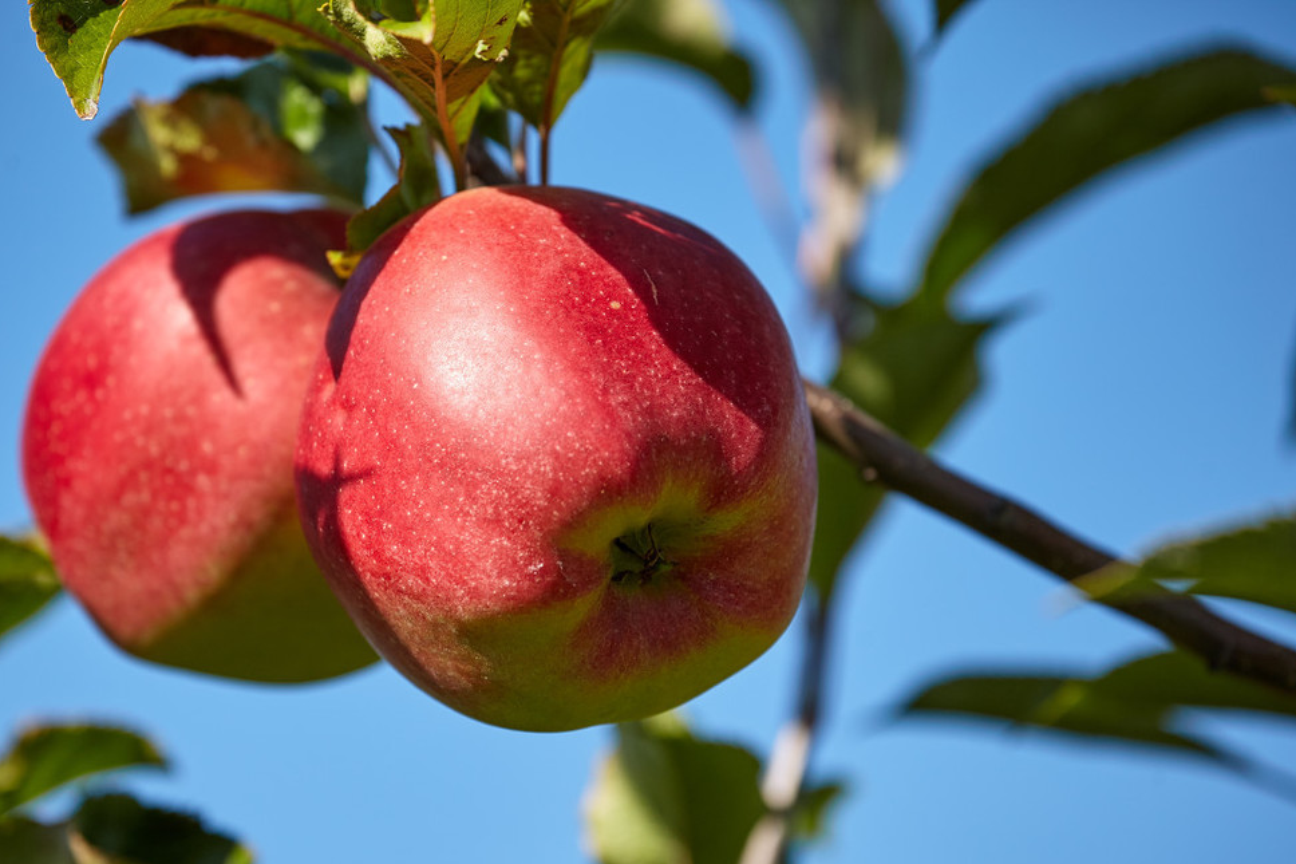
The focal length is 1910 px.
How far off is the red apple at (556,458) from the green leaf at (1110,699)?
~142 millimetres
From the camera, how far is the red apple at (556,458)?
~258 millimetres
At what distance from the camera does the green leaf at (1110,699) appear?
~349 millimetres
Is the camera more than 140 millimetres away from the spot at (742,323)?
yep
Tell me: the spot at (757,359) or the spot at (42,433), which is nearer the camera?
the spot at (757,359)
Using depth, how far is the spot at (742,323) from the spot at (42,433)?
~139 millimetres
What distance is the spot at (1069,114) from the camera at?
~428 millimetres
